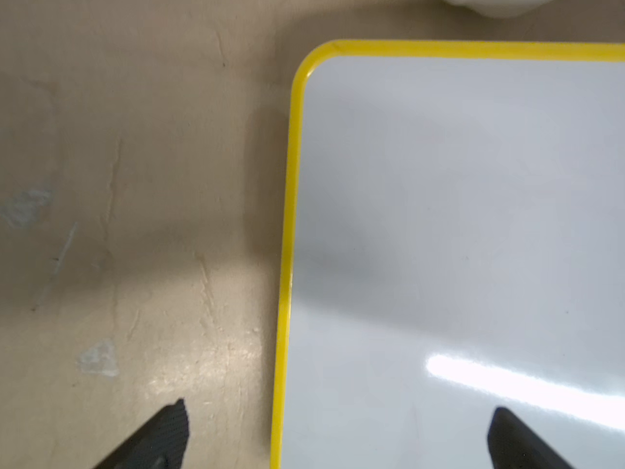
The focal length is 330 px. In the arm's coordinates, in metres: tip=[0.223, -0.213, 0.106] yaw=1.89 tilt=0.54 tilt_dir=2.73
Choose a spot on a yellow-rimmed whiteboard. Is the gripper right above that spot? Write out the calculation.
Yellow-rimmed whiteboard: at (552, 227)
Going straight down, the gripper lands at: (286, 340)
Offset right in the image: about 0.098 m
Offset up in the image: about 0.052 m
Image right, in the arm's axes = (cos(yaw), sin(yaw)) = (cos(1.89), sin(1.89)) = (-0.314, 0.949)
Image up, in the arm's axes = (-sin(yaw), cos(yaw)) = (-0.949, -0.314)
Move = offset right * image right + offset up * image up = 0.098 * (-0.314, 0.949) + 0.052 * (-0.949, -0.314) = (-0.080, 0.077) m
Target = tip + move = (0.223, -0.213) + (-0.080, 0.077) = (0.143, -0.136) m
Distance to move = sqrt((-0.080)^2 + 0.077^2) = 0.111 m
Lined up (within 0.02 m)? 0.111 >= 0.02, so no
